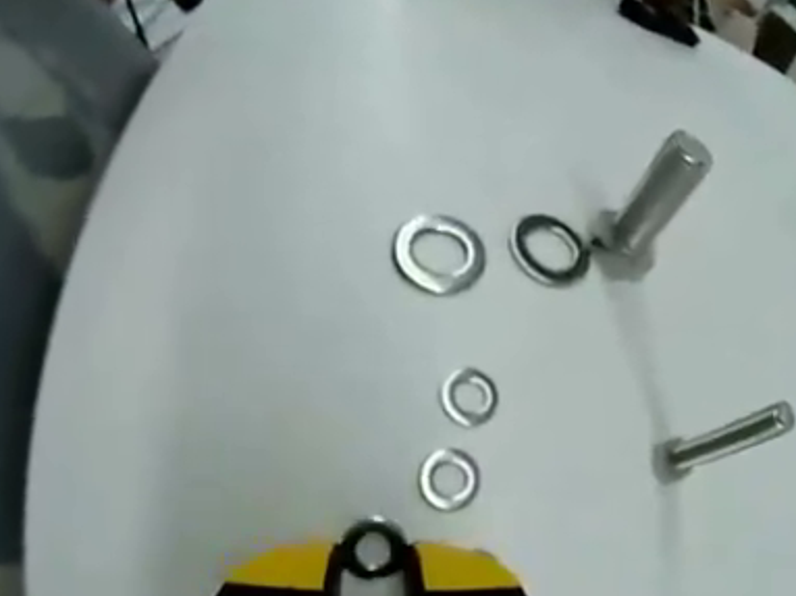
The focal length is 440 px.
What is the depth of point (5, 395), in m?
0.146
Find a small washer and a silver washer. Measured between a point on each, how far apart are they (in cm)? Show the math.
Small washer: pixel (555, 277), depth ~ 15.8 cm
Silver washer: pixel (439, 283), depth ~ 15.7 cm
Gap across the image ~ 4.8 cm
Depth gap = 15.8 - 15.7 = 0.1 cm
Distance = sqrt(gap across the image**2 + depth gap**2) = sqrt(4.8**2 + 0.1**2) = 4.8 cm
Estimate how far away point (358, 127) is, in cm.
19.5
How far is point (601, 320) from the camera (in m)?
0.152
